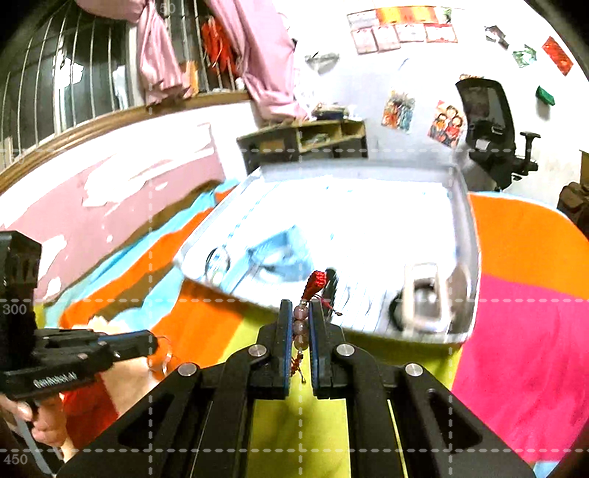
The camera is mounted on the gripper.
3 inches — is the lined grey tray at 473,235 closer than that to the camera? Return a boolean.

false

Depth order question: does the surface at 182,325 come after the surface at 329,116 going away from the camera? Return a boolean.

false

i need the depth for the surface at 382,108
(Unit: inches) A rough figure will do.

64

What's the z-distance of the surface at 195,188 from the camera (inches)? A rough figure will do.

39

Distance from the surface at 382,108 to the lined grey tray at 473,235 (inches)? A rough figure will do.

79

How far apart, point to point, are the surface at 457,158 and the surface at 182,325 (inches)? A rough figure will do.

84

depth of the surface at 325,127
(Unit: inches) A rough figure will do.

49

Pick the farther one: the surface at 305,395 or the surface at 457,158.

surface at 457,158

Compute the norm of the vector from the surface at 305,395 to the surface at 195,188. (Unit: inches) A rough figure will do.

42

